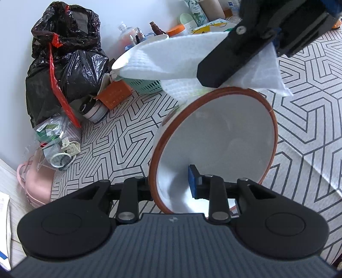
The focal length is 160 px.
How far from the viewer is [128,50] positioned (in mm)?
359

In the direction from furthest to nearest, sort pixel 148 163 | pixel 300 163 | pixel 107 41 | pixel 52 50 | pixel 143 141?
1. pixel 107 41
2. pixel 52 50
3. pixel 143 141
4. pixel 148 163
5. pixel 300 163

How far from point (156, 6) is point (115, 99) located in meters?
0.38

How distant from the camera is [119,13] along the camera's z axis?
1.344 ft

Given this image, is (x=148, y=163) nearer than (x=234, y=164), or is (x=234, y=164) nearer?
(x=234, y=164)

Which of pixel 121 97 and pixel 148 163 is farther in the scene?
pixel 121 97

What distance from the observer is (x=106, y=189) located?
0.08 metres

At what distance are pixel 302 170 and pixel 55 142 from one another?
50.3cm

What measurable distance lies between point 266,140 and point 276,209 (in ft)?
0.26

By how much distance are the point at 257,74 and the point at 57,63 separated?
0.48 metres

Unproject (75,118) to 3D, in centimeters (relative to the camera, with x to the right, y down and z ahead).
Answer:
(-26.7, -3.7, 38.0)

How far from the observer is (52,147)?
338 millimetres

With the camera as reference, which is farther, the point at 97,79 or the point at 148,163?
the point at 97,79

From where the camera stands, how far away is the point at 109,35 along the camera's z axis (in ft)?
1.43

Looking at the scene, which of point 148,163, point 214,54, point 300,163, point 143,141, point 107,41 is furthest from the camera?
point 107,41

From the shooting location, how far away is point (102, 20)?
397 millimetres

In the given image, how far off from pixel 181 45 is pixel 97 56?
0.38 metres

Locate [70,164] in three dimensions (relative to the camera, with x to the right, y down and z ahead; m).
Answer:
(-0.290, 0.092, 0.377)

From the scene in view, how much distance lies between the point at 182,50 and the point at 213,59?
0.084 feet

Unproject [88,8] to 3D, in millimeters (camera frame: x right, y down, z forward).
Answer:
(-283, -411, 354)

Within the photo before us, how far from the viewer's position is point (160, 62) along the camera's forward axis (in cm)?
10.1

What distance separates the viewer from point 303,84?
17.3 centimetres

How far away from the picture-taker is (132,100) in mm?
397
